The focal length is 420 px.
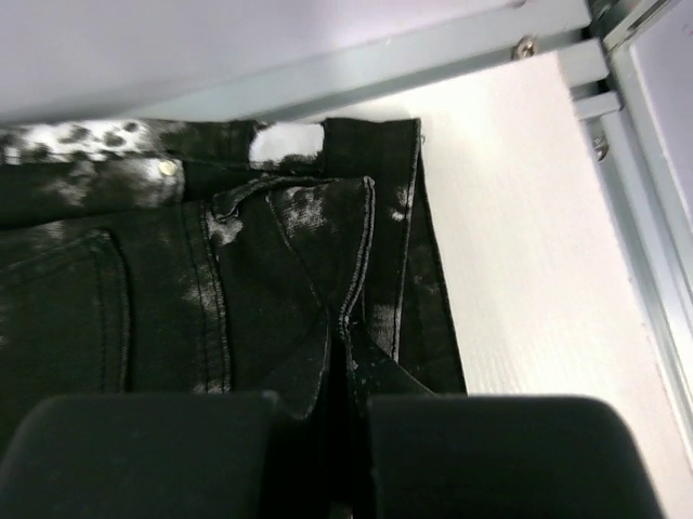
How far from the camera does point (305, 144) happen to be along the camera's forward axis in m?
0.18

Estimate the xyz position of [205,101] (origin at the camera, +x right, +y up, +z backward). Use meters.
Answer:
(-0.071, 0.081, -0.214)

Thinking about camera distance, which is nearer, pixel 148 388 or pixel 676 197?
pixel 148 388

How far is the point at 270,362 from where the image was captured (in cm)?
16.2

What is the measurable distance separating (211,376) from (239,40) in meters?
0.15

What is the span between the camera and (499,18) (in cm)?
21.8

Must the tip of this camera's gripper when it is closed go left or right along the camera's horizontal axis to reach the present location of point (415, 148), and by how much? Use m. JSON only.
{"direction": "right", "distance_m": 0.032}

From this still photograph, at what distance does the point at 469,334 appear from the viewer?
0.625ft

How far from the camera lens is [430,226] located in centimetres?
18.5

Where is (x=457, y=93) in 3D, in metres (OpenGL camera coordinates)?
(0.054, 0.080, -0.201)

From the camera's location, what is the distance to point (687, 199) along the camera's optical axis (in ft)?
0.73

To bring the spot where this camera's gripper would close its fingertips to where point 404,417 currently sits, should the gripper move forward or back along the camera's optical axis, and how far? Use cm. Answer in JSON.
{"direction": "back", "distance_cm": 11.6}

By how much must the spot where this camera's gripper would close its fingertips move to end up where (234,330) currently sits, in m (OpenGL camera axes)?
(-0.041, -0.007, -0.016)

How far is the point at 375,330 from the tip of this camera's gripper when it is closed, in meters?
0.02

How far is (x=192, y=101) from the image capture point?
21.3cm

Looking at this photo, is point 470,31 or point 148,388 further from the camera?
point 470,31

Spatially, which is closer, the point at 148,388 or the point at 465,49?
the point at 148,388

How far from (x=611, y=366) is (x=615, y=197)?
9.0cm

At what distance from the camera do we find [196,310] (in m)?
0.17

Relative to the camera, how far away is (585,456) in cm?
3.1

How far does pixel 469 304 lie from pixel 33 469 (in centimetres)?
18.0

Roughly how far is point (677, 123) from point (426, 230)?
0.517 ft

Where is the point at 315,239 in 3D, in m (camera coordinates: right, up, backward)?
(-0.011, 0.008, -0.165)

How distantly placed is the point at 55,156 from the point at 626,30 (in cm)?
28.5

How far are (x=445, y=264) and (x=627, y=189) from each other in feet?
0.38
